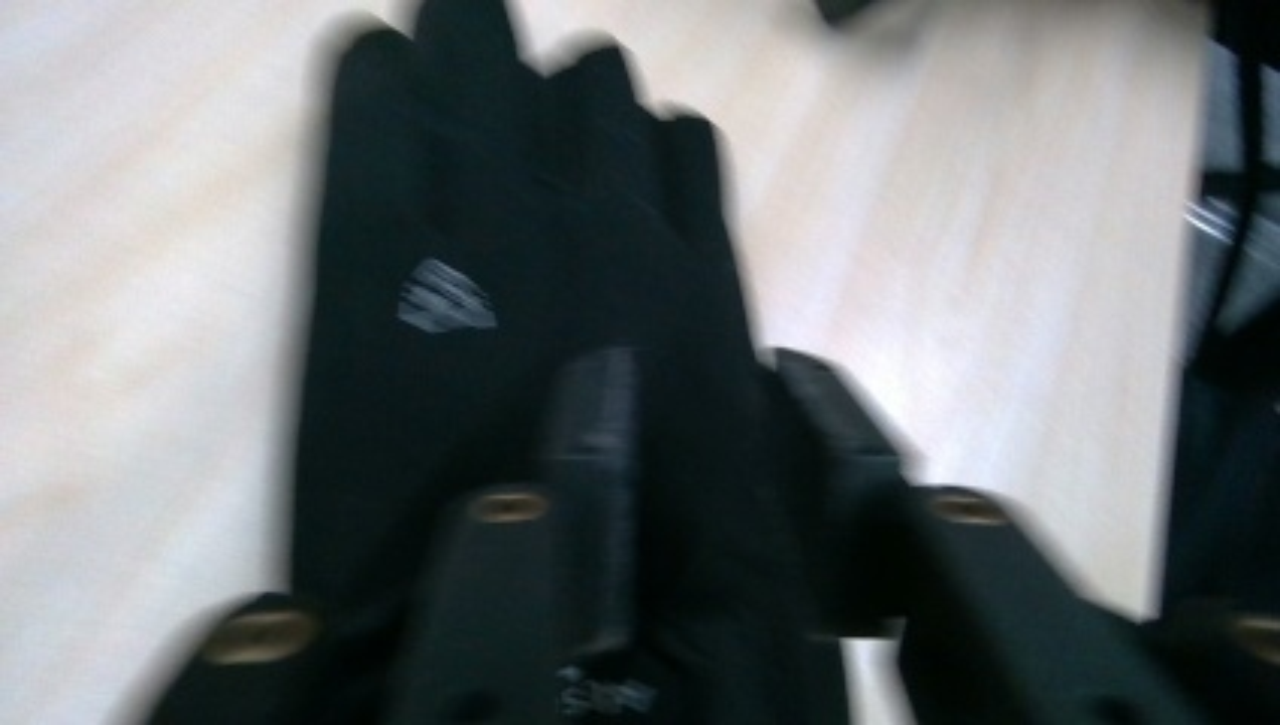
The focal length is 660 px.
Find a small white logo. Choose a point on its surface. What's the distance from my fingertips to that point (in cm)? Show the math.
Where the fingertips would meet: at (696, 406), depth ≈ 11.4 cm
Small white logo: at (445, 306), depth ≈ 15.7 cm
Forward = object depth − fingertip depth = 15.7 − 11.4 = 4.3 cm
Right of the fingertips ≈ -5.6 cm
Down from the fingertips ≈ -2.1 cm
Distance = √(forward² + right² + down²) = √(4.3² + (-5.6)² + (-2.1)²) = 7.4 cm
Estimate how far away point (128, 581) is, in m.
0.133
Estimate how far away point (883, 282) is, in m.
0.195
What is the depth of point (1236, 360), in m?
0.407
